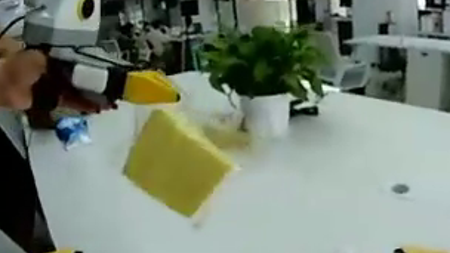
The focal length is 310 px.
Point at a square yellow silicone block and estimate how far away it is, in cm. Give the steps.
Pixel: (172, 160)
Edge pixels: (139, 134), (211, 193)
Size in the image = sqrt((211 - 139)^2 + (193 - 134)^2) = 93 px
Actual size: about 8.6 cm
Depth = focal length * actual size / size in the image = 310 * 8.6 / 93 = 28.7 cm
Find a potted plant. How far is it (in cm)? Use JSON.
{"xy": [264, 64], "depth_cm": 79.7}
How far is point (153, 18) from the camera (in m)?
6.033
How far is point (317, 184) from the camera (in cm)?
64.7
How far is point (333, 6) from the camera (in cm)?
541.2
